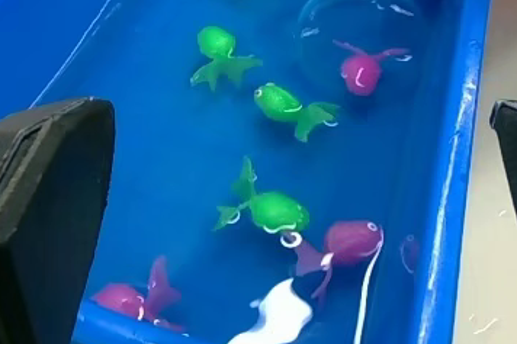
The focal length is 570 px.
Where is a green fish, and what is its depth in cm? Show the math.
Location: (279, 105)
Edges: (256, 101), (327, 126)
Size in pixels = √((327 - 256)² + (126 - 101)²) = 75 px
True size ≈ 3.5 cm
Depth = focal length · true size / size in pixels = 570 · 3.5 / 75 = 26.6 cm
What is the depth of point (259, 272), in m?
0.22
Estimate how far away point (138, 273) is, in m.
0.22
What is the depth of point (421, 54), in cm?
29.8
